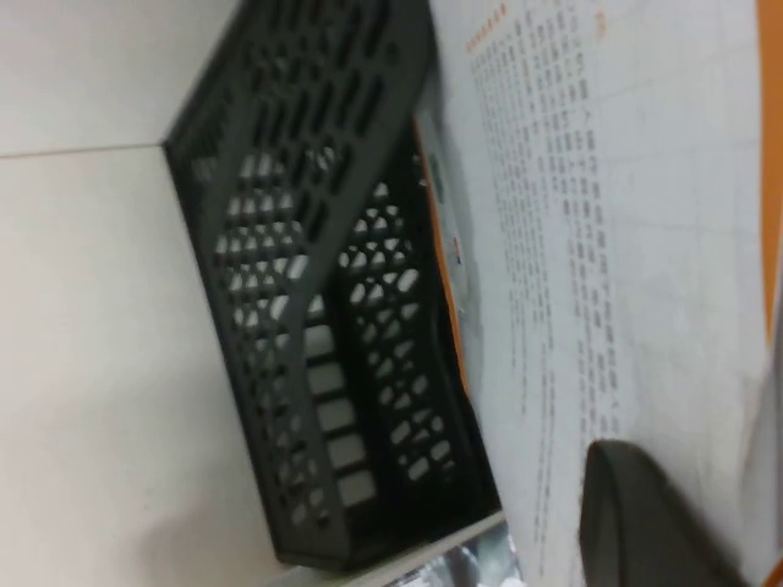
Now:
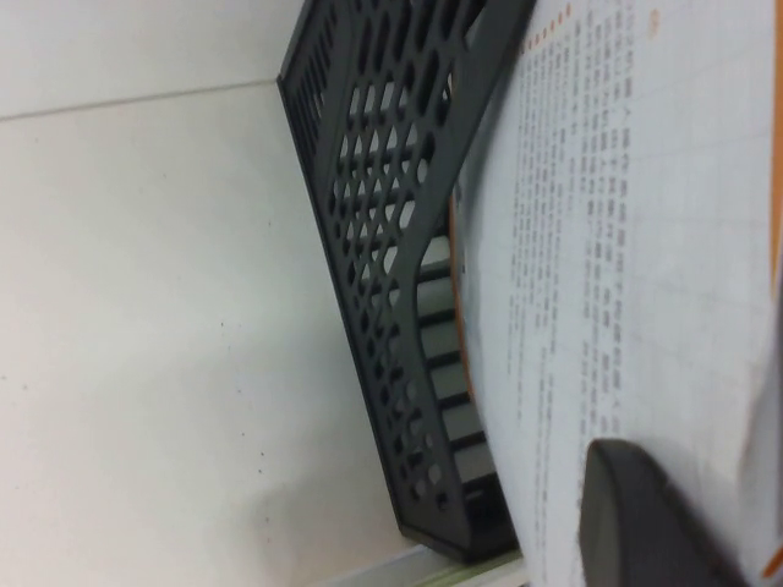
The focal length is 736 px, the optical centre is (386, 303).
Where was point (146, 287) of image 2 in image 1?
[29, 335]
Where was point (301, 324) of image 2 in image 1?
[183, 367]
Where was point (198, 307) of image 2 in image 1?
[82, 353]
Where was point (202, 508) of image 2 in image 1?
[88, 545]
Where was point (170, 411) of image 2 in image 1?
[54, 453]
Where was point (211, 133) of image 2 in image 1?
[94, 191]
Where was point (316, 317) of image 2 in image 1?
[197, 360]
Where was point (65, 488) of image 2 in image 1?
out of view
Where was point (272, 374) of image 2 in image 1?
[155, 415]
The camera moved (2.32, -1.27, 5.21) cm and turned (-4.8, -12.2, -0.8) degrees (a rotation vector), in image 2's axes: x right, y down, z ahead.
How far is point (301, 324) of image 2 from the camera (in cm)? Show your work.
Same point in image 1: (183, 367)
Lens distortion: small
Corrected for the turn = (183, 367) rotated by (4.8, 12.2, 0.8) degrees = (345, 302)
Shift in x = 345 − 301 = 44 px
Pixels from centre = 345 − 386 = -41 px
Depth = (focal length × move right − pixels from centre × move ahead) / shift = (736 × 2.32 − (-41) × 5.21) / 44 = (1707.52 − (-213.61)) / 44 = 1921.13 / 44 = 43.7 cm
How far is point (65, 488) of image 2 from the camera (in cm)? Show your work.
Same point in image 1: out of view, so can't triangulate
Depth ≈ 38.5 cm
